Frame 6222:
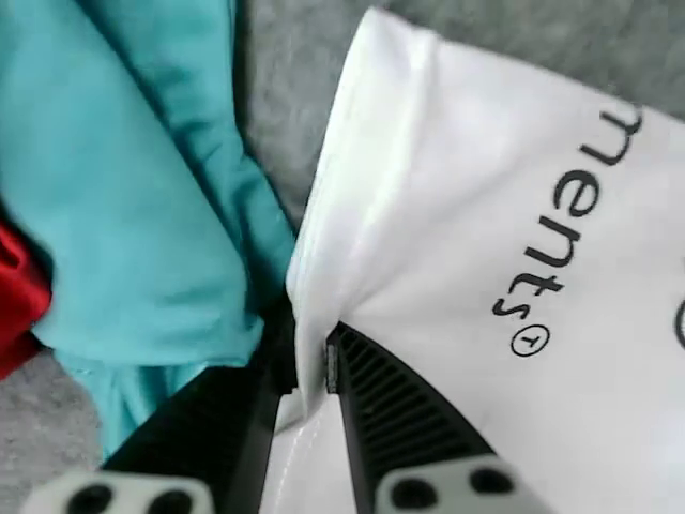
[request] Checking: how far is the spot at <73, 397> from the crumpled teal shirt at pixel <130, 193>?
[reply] About 91 mm.
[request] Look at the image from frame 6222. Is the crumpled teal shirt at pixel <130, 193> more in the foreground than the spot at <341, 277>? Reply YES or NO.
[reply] YES
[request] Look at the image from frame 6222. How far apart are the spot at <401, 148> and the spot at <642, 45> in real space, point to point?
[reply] approx 70 mm
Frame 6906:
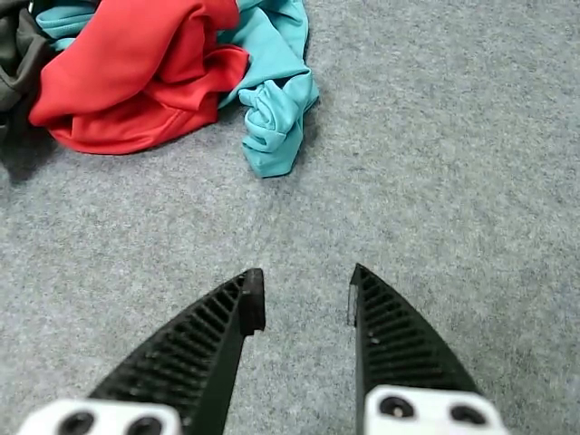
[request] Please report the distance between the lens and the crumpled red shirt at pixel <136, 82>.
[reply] Depth: 312 mm.
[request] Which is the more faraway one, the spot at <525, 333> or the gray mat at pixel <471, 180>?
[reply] The gray mat at pixel <471, 180> is further away.
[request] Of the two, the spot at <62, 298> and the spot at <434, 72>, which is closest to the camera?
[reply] Should be the spot at <62, 298>.
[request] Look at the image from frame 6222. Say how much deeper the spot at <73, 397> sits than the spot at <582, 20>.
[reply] I'd say 35 mm.
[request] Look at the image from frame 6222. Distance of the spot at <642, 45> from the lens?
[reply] Maybe 127 mm.
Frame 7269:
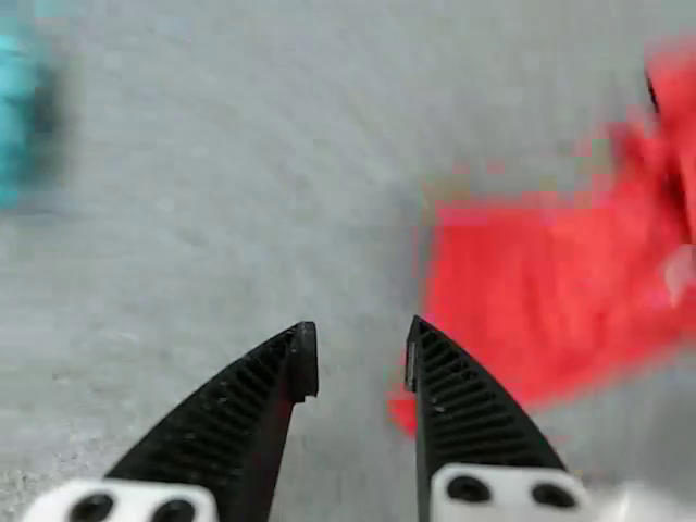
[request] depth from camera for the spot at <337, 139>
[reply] Roughly 315 mm from the viewpoint.
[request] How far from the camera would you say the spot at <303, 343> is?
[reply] I'd estimate 127 mm.
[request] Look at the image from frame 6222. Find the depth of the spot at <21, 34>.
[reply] I'd say 96 mm.
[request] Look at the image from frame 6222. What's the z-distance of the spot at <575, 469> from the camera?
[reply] About 155 mm.
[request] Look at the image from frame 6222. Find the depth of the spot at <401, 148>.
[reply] Depth: 122 mm.
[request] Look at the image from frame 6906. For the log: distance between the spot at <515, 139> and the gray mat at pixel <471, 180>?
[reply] That's roughly 54 mm.
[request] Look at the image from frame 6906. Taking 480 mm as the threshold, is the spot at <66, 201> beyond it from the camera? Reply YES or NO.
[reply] NO
